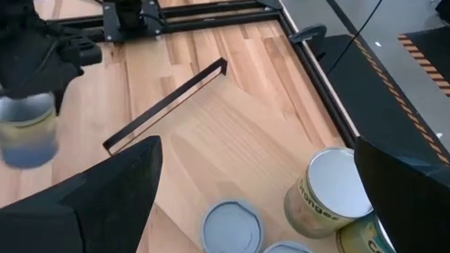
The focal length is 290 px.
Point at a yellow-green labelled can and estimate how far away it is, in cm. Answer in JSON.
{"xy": [327, 202], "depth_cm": 25.9}
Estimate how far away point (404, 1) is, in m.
2.383
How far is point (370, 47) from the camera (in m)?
2.013
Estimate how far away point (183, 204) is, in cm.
33.9
